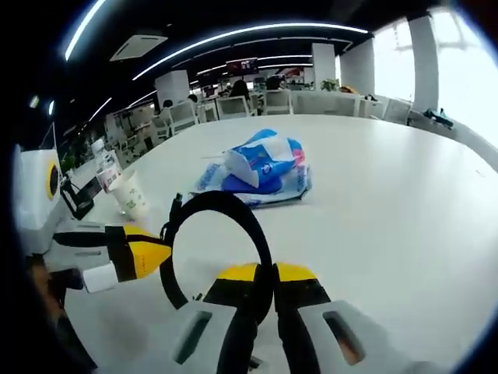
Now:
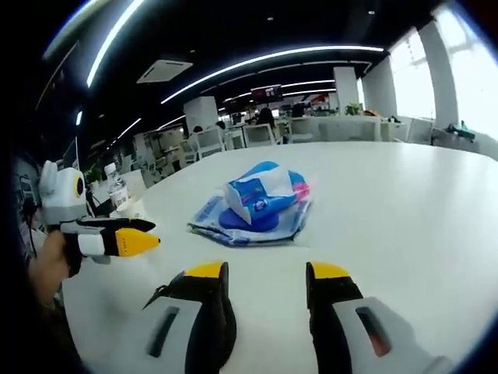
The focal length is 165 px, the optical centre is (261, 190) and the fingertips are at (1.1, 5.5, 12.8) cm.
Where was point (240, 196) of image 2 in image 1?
[248, 161]
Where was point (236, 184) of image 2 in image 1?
[242, 149]
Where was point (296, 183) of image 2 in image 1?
[295, 149]
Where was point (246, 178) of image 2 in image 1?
[250, 144]
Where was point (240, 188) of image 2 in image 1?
[246, 154]
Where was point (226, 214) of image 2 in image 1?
[229, 180]
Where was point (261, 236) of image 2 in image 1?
[271, 197]
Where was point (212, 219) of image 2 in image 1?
[215, 185]
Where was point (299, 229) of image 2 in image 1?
[306, 189]
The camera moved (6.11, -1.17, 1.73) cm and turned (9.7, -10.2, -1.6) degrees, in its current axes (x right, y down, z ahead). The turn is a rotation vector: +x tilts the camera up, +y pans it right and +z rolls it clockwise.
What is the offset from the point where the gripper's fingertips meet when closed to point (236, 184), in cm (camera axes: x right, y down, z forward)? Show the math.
Match in image 1: (242, 149)
Lens distortion: small
Without the rotation = (242, 149) rotated by (-9.7, 10.2, 1.6) degrees = (272, 178)
Shift in x = 272 - 236 = 36 px
Pixels from centre = 272 - 261 = 11 px
Depth = (focal length * move right - pixels from centre * move ahead) / shift = (165 * 6.11 - 11 * 1.73) / 36 = (1008.15 - 19.03) / 36 = 989.12 / 36 = 27.5 cm
Right of the camera = (x - centre x) * depth / focal length = (236 - 261) * 27.5 / 165 = -4.2 cm
Down from the camera = (y - centre y) * depth / focal length = (184 - 190) * 27.5 / 165 = -1.0 cm
Offset = (right, down, depth) - fingertips = (-4.2, -1.0, 27.5) - (1.1, 5.5, 12.8) = (-5.3, -6.5, 14.7) cm
Between the fingers? no
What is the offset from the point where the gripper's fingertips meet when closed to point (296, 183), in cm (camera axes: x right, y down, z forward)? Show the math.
Match in image 1: (295, 149)
Lens distortion: small
Without the rotation = (295, 149) rotated by (-9.7, 10.2, 1.6) degrees = (327, 178)
Shift in x = 327 - 296 = 31 px
Pixels from centre = 327 - 261 = 66 px
Depth = (focal length * move right - pixels from centre * move ahead) / shift = (165 * 6.11 - 66 * 1.73) / 31 = (1008.15 - 114.18) / 31 = 893.97 / 31 = 28.8 cm
Right of the camera = (x - centre x) * depth / focal length = (296 - 261) * 28.8 / 165 = 6.1 cm
Down from the camera = (y - centre y) * depth / focal length = (183 - 190) * 28.8 / 165 = -1.2 cm
Offset = (right, down, depth) - fingertips = (6.1, -1.2, 28.8) - (1.1, 5.5, 12.8) = (5.0, -6.7, 16.0) cm
Between the fingers? no
